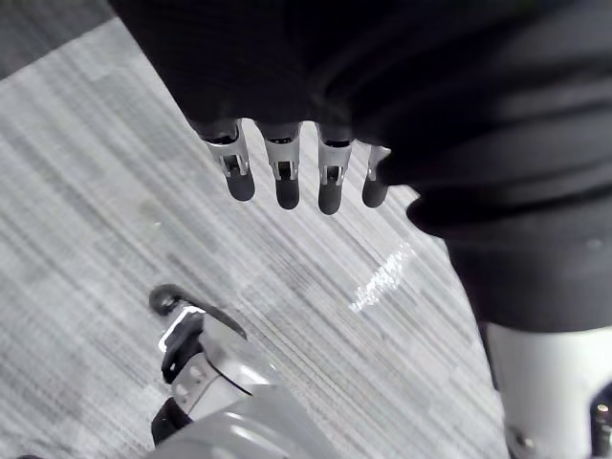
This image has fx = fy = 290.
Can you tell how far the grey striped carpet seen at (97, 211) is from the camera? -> The depth is 51.9 centimeters.
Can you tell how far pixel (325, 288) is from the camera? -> The depth is 61.8 centimeters.
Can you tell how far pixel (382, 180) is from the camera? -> The depth is 8.0 centimeters.
